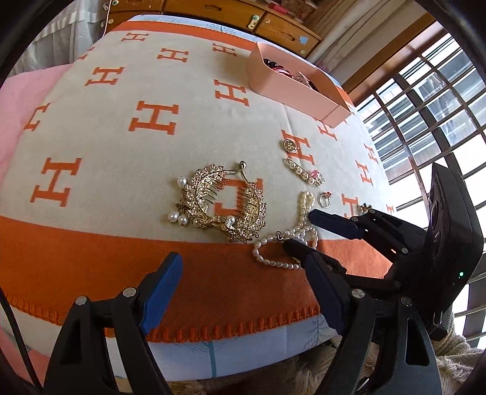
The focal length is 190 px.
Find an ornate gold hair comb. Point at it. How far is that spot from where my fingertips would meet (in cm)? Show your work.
Where the fingertips would meet: pixel (241, 254), depth ≈ 13.1 cm
Ornate gold hair comb: pixel (200, 192), depth ≈ 14.9 cm
Ahead = object depth − fingertip depth = 14.9 − 13.1 = 1.8 cm
Right of the fingertips ≈ -3.4 cm
Down from the fingertips ≈ -4.5 cm
Total distance = √(ahead² + right² + down²) = √(1.8² + (-3.4)² + (-4.5)²) = 5.9 cm
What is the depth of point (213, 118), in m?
0.183
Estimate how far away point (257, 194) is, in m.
0.171
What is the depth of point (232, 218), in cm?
15.3
